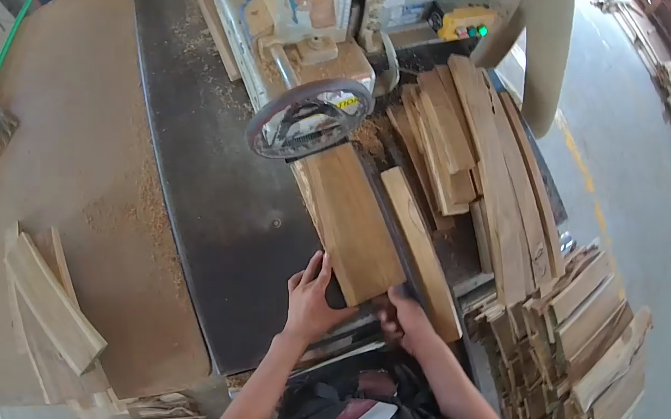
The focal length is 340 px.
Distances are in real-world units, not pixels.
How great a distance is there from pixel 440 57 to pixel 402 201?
0.447 meters

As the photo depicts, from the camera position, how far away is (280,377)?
0.493 m

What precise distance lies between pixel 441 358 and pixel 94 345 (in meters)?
0.624

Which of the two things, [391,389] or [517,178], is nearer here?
[391,389]

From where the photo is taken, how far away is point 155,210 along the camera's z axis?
0.641 metres

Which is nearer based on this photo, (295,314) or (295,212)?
(295,314)

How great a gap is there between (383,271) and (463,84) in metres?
0.408

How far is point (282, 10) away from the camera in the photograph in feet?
1.445

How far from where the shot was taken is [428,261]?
591 millimetres

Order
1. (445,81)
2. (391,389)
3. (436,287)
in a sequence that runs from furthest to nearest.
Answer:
(445,81) > (436,287) > (391,389)

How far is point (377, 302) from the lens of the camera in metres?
0.625

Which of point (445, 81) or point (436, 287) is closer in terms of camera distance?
point (436, 287)

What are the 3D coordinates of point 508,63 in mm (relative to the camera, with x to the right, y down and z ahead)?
(1311, -1026, 2041)

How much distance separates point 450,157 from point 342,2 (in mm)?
325

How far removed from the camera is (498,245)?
1.809ft

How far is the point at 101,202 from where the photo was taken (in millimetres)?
627

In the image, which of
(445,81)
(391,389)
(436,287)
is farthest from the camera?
(445,81)

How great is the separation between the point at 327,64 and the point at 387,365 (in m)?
0.553

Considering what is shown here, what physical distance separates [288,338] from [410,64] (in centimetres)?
68.5

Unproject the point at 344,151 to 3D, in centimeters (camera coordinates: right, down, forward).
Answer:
(1.9, -11.5, 66.2)

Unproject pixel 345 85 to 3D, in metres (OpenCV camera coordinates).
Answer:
(0.016, -0.159, 0.415)

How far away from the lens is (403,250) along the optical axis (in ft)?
2.005

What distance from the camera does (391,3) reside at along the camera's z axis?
0.569 metres
